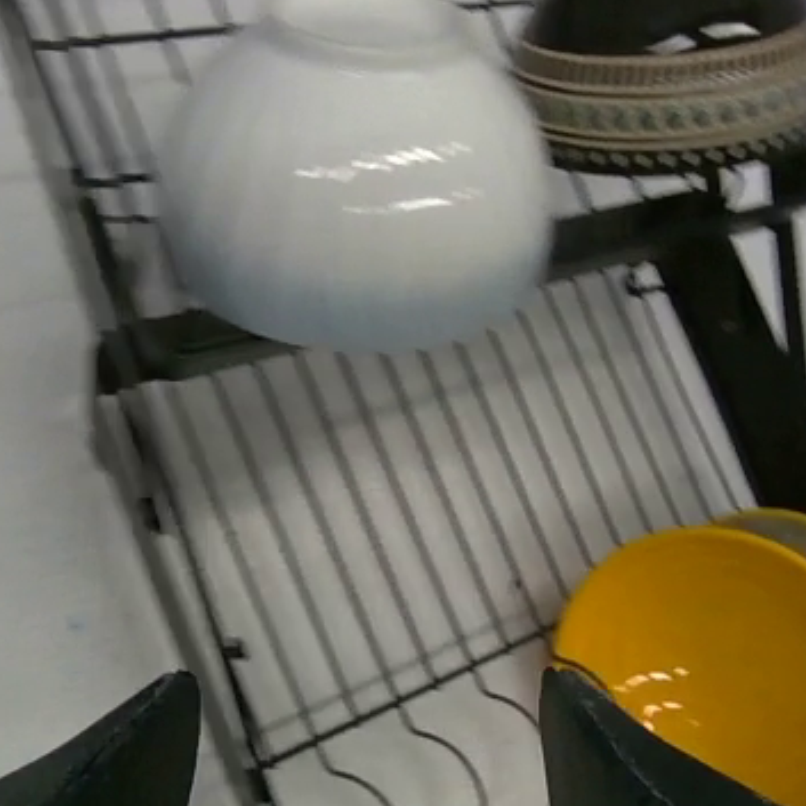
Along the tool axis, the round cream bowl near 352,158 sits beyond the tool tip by 13cm.
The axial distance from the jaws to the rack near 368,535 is 17cm.
